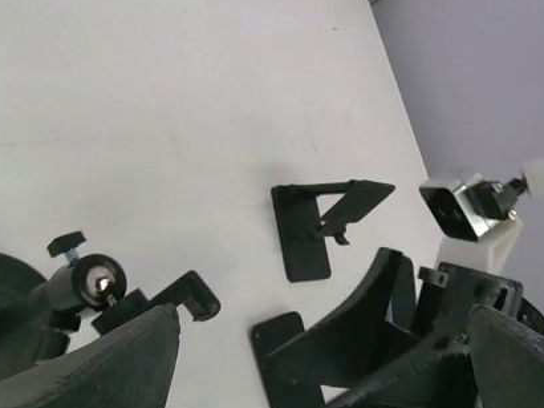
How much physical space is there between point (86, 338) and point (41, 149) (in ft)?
0.502

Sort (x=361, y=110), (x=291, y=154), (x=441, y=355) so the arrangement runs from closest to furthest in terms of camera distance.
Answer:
(x=441, y=355) < (x=291, y=154) < (x=361, y=110)

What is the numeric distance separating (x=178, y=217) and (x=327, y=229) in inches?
6.60

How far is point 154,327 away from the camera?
0.130m

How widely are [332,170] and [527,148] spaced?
36.0 centimetres

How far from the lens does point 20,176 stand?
1.370ft

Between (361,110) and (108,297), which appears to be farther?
(361,110)

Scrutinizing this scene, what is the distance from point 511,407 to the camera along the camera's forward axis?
0.105 meters

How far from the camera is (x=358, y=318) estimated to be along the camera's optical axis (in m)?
0.342

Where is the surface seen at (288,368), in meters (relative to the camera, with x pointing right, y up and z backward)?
(0.011, -0.107, -0.332)

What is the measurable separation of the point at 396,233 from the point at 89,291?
23.20 inches

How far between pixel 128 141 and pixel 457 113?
60.9 centimetres

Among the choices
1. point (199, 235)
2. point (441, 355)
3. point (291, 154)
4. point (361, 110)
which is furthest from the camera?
point (361, 110)

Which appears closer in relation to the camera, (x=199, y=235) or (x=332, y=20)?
(x=199, y=235)

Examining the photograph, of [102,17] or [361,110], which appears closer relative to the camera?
[102,17]

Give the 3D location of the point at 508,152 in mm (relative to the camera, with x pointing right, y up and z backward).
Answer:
(394, 87, -840)

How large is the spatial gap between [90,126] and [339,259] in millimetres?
329

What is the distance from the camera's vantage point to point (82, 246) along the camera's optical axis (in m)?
0.433

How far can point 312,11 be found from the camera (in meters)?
0.778

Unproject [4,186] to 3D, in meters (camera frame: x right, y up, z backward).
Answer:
(-0.196, 0.012, -0.407)

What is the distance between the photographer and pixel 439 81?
2.965 ft

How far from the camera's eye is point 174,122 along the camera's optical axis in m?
0.537

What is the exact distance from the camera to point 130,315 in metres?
0.244
